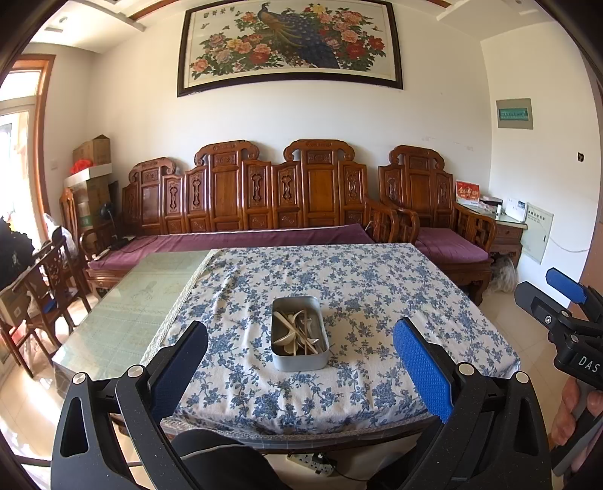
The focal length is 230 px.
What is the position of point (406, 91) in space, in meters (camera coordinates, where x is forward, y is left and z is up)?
(1.373, -0.844, 1.328)

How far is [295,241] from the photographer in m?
1.424

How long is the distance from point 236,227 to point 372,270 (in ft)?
3.779

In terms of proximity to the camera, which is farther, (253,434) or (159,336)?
(159,336)

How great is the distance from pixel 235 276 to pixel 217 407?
20.53 inches

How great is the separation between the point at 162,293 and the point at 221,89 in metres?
1.571

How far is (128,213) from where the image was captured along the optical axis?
1.632 m

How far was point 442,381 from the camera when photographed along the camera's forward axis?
65mm

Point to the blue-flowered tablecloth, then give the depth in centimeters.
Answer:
(377, 286), 74.6 centimeters

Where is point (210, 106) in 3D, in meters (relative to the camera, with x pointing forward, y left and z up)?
(1.426, 0.701, 1.165)

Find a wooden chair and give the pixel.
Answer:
(55,275)

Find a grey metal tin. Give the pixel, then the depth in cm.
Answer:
(299,362), 43.6 cm

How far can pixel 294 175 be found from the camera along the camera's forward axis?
1.610 metres

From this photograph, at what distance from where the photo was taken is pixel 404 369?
0.432 m

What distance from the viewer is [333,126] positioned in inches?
59.98

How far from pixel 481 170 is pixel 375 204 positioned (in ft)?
4.382

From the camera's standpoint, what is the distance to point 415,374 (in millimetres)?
86

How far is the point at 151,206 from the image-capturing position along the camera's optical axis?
5.366 feet

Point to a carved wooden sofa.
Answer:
[245,196]

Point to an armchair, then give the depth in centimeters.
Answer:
(433,211), 164.5 centimeters

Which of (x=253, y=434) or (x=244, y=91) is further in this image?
(x=244, y=91)

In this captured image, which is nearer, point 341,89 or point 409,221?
point 409,221

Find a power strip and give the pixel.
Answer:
(312,461)
